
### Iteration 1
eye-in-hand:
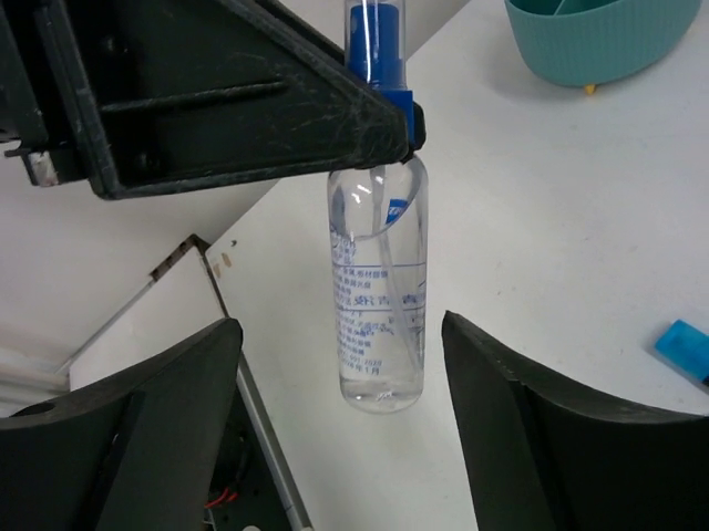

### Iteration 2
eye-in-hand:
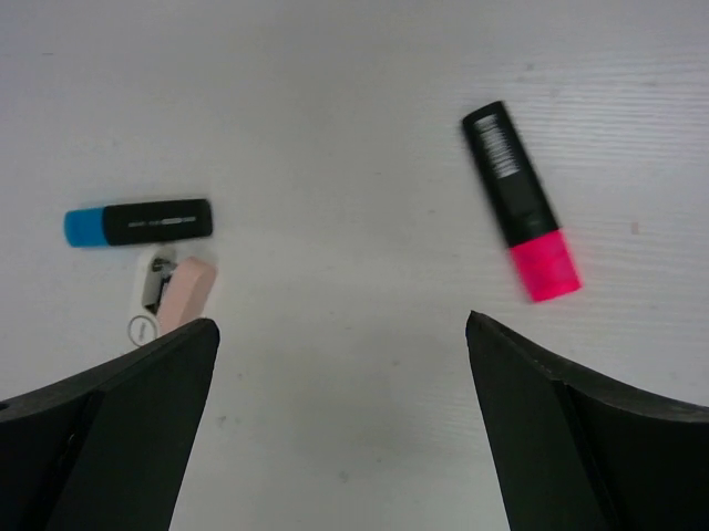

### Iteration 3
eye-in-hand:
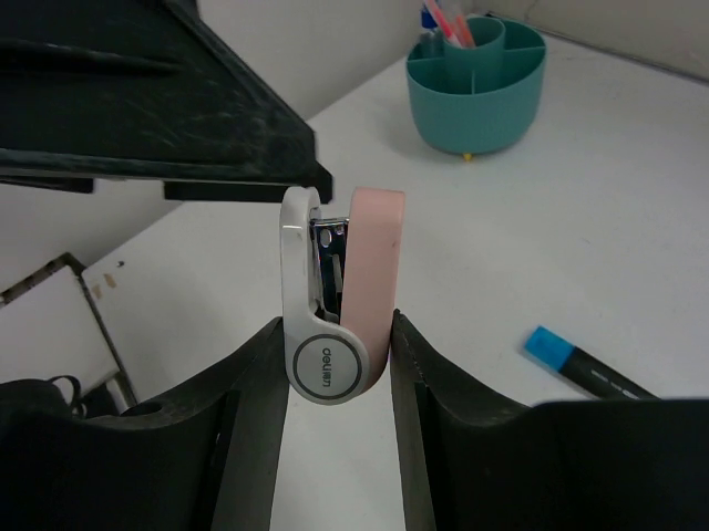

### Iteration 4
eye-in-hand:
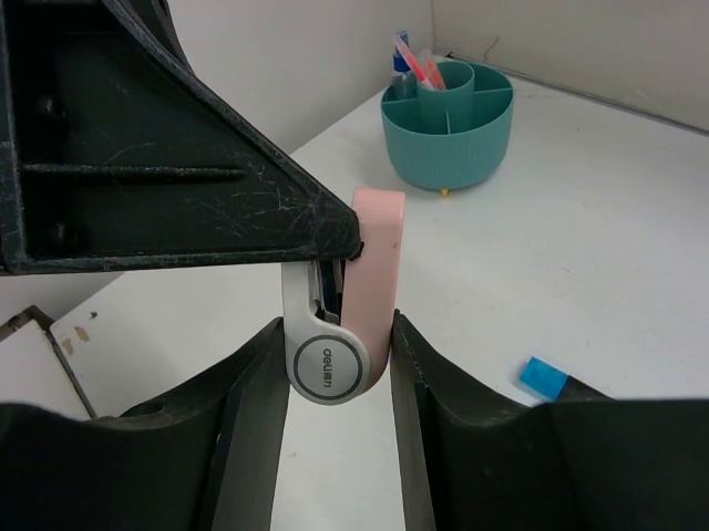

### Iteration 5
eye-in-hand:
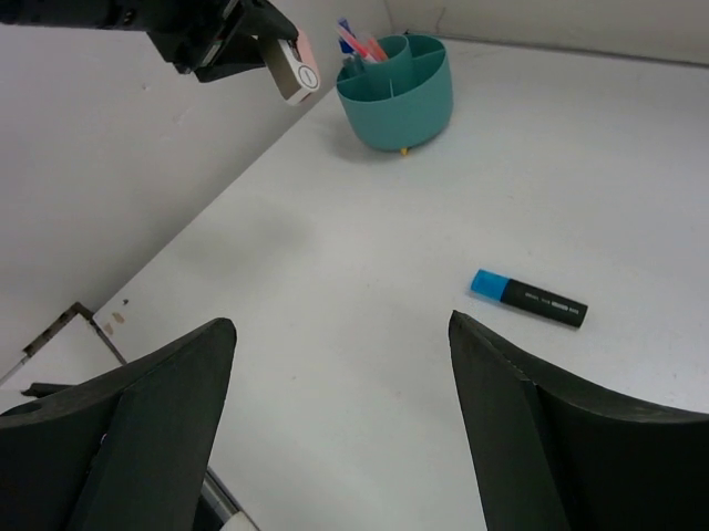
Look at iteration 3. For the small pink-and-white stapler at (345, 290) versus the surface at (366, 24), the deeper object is the surface at (366, 24).
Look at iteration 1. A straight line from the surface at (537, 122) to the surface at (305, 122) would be 14 inches long.
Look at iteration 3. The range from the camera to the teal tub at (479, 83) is 18 inches.
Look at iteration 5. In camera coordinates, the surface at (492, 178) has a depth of 21 inches.
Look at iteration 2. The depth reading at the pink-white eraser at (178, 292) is 10 inches.
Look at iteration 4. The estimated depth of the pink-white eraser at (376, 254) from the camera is 5 inches.
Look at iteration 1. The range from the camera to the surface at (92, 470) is 3 inches.
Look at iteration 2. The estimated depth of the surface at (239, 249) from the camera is 11 inches.
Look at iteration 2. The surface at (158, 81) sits 11 inches from the camera.
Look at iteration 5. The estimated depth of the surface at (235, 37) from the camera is 13 inches.
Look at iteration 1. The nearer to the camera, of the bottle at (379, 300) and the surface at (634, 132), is the bottle at (379, 300).
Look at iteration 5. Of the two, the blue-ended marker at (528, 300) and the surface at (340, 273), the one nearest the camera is the blue-ended marker at (528, 300).
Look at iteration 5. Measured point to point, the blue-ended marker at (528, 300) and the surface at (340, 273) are 8 inches apart.
